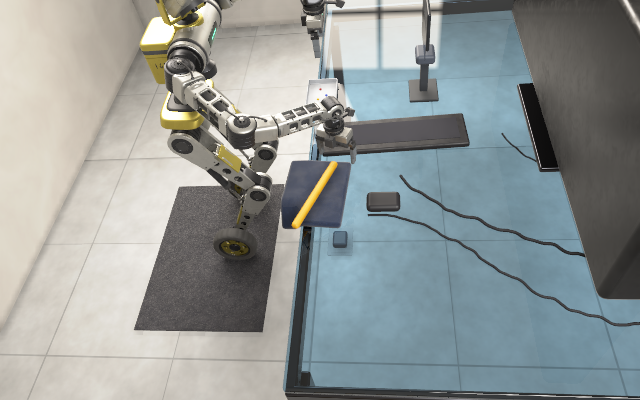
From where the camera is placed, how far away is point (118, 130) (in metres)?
3.184

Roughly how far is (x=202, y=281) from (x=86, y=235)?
75.8 cm

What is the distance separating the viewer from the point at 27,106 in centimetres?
257.3

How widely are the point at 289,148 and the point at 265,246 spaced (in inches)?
26.64

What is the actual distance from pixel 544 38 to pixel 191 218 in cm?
183.5

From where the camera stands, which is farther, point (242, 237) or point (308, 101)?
point (242, 237)

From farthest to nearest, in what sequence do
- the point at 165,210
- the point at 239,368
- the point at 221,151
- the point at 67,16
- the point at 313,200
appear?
the point at 67,16
the point at 165,210
the point at 239,368
the point at 221,151
the point at 313,200

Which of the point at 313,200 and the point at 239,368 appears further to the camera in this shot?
the point at 239,368

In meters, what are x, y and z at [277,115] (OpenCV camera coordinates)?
(-0.125, -0.249, 1.486)

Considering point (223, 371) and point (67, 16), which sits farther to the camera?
point (67, 16)

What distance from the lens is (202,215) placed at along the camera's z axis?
2.656 m

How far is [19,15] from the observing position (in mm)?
2530

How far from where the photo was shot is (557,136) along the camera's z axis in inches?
63.90

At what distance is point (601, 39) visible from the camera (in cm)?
127.7

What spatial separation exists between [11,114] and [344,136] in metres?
1.817

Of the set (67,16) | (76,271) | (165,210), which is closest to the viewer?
(76,271)

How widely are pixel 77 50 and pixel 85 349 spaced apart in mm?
1770

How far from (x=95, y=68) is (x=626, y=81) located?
9.796 ft

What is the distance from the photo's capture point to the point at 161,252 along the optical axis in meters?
2.537

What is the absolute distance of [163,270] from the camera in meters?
2.467

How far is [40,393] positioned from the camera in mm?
2153

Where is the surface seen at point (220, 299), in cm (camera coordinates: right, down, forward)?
(-45.9, 45.9, 232.8)

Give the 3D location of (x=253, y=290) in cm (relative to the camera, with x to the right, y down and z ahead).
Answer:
(-30.8, 41.9, 233.7)
